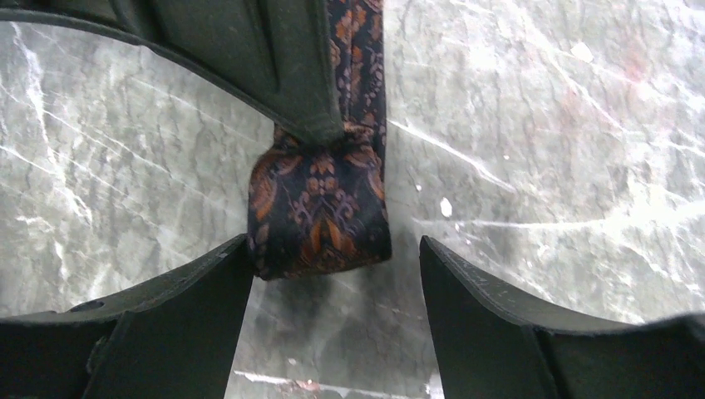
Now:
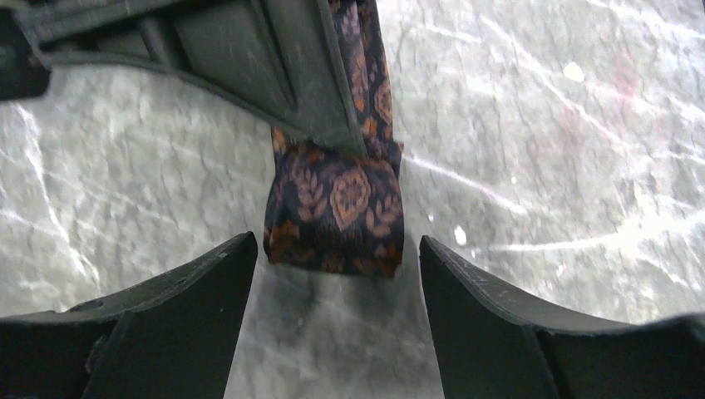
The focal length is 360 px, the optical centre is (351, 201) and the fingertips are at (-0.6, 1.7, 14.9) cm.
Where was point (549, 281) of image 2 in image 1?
[529, 259]
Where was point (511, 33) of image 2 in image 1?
[522, 7]
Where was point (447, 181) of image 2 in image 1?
[439, 153]
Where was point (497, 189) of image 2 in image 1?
[488, 165]
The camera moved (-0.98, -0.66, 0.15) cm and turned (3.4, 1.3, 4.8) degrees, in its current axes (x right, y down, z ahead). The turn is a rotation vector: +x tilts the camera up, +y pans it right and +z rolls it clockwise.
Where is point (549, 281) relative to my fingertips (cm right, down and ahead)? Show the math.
In image 1: (529, 259)
Lens distortion: small
With the camera's turn undone = (529, 259) rotated by (-3.4, -1.3, -4.8) degrees = (526, 266)
Parallax in x = 526 - 549 = -23 px
Pixels from centre = 526 - 351 = 175 px
Depth = (focal length * move right - pixels from centre * move ahead) / parallax = (360 * (-0.98) - 175 * 0.15) / (-23) = (-352.8 - 26.25) / (-23) = -379.05 / (-23) = 16.5 cm
Right of the camera = (x - centre x) * depth / focal length = (549 - 351) * 16.5 / 360 = 9.1 cm
Down from the camera = (y - centre y) * depth / focal length = (281 - 201) * 16.5 / 360 = 3.7 cm
Offset = (right, down, depth) - fingertips = (9.1, 3.7, 16.5) - (-0.6, 1.7, 14.9) = (9.7, 2.0, 1.6) cm
If I closed now, would that point be between the fingertips? no
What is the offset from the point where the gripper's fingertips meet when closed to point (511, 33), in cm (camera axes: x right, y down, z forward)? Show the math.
In image 1: (522, 7)
Lens distortion: small
With the camera's turn undone = (522, 7) rotated by (-3.4, -1.3, -4.8) degrees = (492, 23)
Parallax in x = 492 - 511 = -19 px
Pixels from centre = 492 - 351 = 141 px
Depth = (focal length * move right - pixels from centre * move ahead) / parallax = (360 * (-0.98) - 141 * 0.15) / (-19) = (-352.8 - 21.15) / (-19) = -373.95 / (-19) = 19.7 cm
Right of the camera: about 8.9 cm
Down from the camera: about -9.3 cm
Offset = (right, down, depth) - fingertips = (8.9, -9.3, 19.7) - (-0.6, 1.7, 14.9) = (9.5, -11.0, 4.8) cm
If I closed now, would that point be between the fingertips? no
